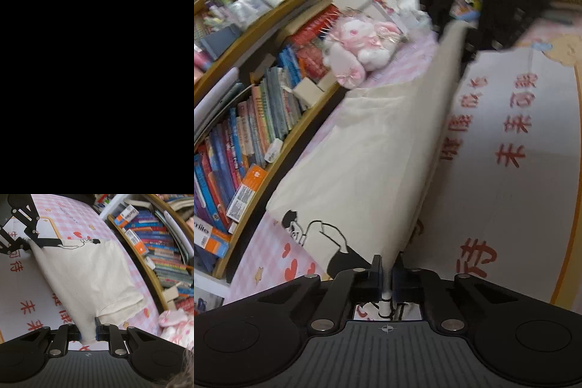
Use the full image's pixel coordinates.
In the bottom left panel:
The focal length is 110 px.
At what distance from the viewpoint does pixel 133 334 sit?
7.6 centimetres

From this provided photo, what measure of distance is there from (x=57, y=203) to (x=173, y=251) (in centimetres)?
56.7

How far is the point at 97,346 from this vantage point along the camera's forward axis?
18.5 centimetres

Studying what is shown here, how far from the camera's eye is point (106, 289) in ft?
0.826

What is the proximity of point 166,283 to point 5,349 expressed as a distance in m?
0.591

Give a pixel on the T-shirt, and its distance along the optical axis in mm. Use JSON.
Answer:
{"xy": [85, 271], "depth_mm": 218}

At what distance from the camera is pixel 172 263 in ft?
1.448

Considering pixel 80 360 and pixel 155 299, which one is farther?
pixel 155 299

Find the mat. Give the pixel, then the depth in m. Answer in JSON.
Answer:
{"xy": [16, 286], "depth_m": 0.142}

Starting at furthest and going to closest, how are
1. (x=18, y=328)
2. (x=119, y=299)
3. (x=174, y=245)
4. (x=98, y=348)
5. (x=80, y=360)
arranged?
1. (x=174, y=245)
2. (x=119, y=299)
3. (x=98, y=348)
4. (x=18, y=328)
5. (x=80, y=360)

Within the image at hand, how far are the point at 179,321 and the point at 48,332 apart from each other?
1.454 feet

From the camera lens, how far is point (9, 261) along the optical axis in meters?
0.148

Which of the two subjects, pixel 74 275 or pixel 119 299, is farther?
pixel 119 299

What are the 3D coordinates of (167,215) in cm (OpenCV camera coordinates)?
(30.0, -31.1, 31.3)

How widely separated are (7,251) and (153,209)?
25.80 inches

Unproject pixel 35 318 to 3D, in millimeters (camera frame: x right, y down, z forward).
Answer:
(-89, 40, 141)

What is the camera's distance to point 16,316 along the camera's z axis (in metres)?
0.124

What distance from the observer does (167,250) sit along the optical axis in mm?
438

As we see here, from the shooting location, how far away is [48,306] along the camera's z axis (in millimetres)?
162
